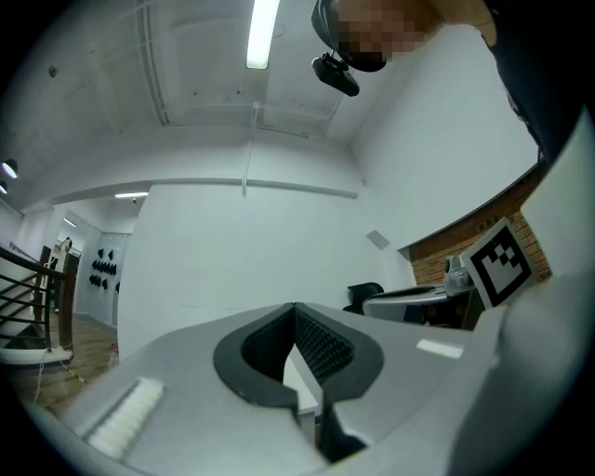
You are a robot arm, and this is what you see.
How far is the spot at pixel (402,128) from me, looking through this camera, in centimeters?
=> 108 centimeters.
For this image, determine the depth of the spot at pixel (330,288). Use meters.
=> 1.07 meters.
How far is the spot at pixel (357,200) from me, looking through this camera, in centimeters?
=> 159 centimeters.
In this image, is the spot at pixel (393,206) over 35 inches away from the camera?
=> Yes.
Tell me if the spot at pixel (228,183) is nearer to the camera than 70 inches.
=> Yes.
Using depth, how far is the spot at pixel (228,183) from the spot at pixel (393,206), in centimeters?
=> 168 centimeters.
